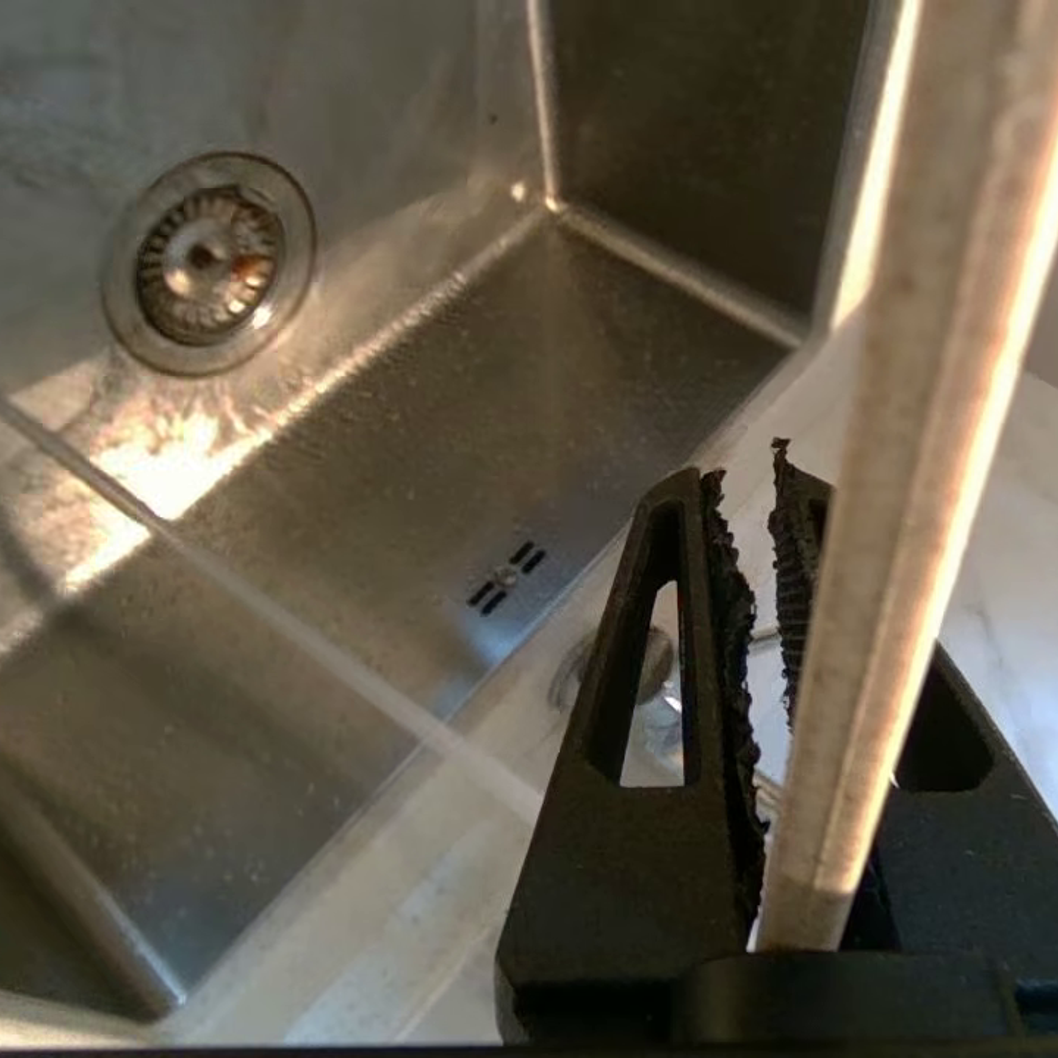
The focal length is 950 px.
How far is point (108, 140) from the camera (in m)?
0.39
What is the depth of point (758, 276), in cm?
58.8
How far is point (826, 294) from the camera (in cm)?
56.9
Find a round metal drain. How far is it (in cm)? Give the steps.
Location: (213, 244)
Edges: (141, 357), (278, 168)
Size in the image = √((278 - 141)² + (357 - 168)²) = 233 px
Physical size ≈ 11.3 cm
Distance = focal length · physical size / size in the image = 950 · 11.3 / 233 = 46.1 cm
